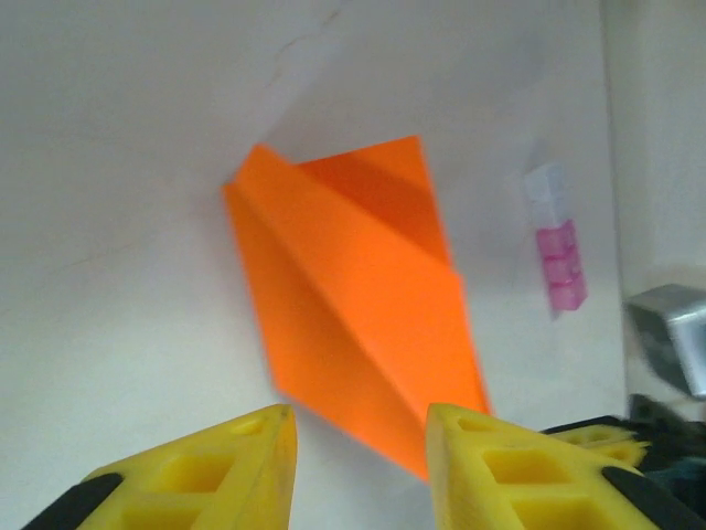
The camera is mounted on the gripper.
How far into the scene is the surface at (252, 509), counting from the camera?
6.1 centimeters
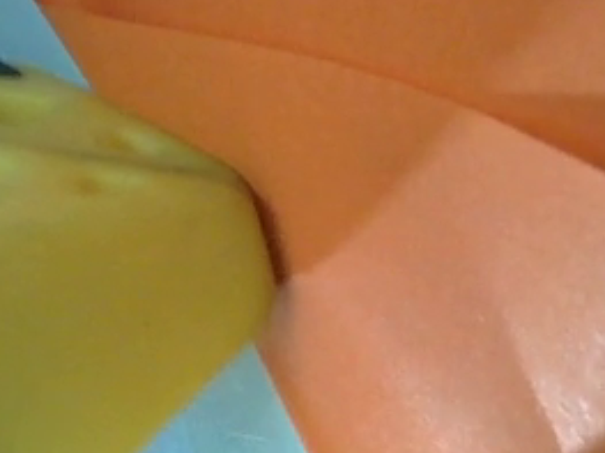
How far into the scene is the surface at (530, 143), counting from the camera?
6.4 centimeters
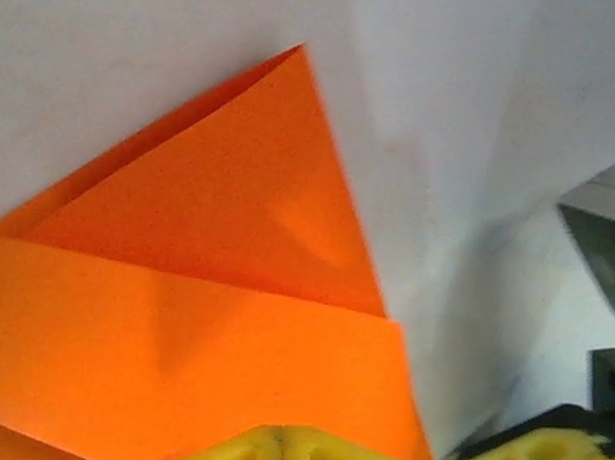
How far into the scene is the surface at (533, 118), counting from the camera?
19.9 centimeters
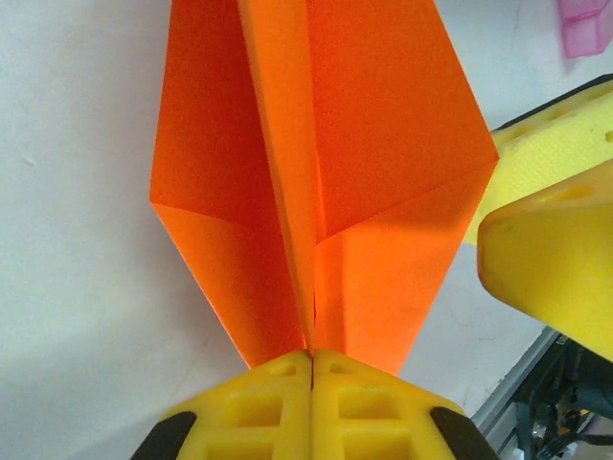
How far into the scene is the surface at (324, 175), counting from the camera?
9.2 centimeters
